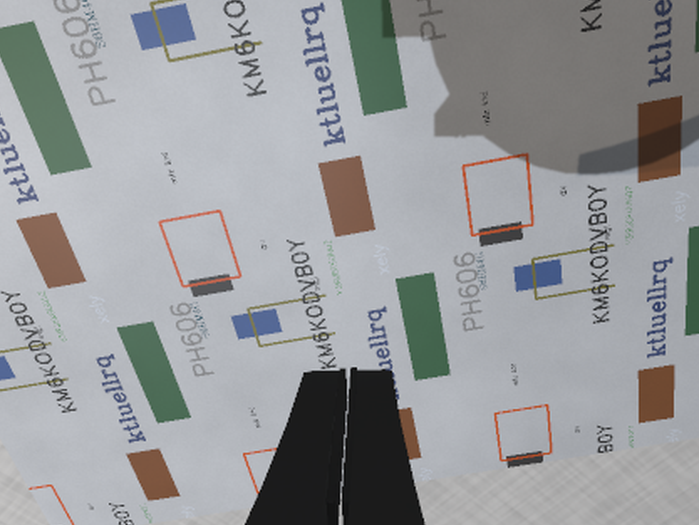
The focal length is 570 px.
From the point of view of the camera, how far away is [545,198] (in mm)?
172

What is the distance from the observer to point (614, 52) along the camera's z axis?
153 millimetres

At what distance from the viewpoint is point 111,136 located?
0.168 m

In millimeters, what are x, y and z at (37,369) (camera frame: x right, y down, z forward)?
(-106, 36, 203)

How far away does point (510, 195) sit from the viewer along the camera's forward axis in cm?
17.2

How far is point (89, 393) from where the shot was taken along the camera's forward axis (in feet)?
0.679

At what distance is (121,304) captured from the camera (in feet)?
0.628

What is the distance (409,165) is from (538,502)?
147 mm

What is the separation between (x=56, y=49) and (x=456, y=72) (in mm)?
109

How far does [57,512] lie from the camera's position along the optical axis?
231 millimetres

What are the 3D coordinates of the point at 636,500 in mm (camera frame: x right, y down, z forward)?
(114, 94, 224)

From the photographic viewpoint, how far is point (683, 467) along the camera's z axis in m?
0.216

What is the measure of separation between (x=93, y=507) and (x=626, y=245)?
218 mm

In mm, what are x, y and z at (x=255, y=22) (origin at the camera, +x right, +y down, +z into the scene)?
(-25, -64, 153)

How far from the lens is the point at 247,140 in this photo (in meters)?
0.167
